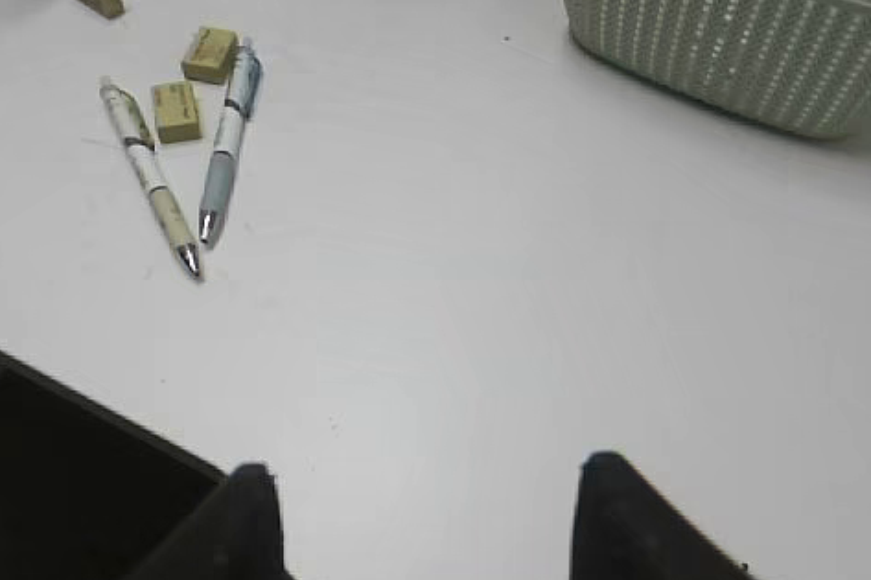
Measuring sideways from the basket at 785,26, which edge of the frame, right or left, could a ruler reach in the shortest distance?
Answer: Right.
If the image were mirrored left to right before planning, on which side, right or left, would the eraser at 210,56 appear?
Answer: Right.
Bucketing x into two bins where bin 0 is the left half, which does the eraser at 210,56 fall in, column 1 or column 0?
Answer: Column 0.
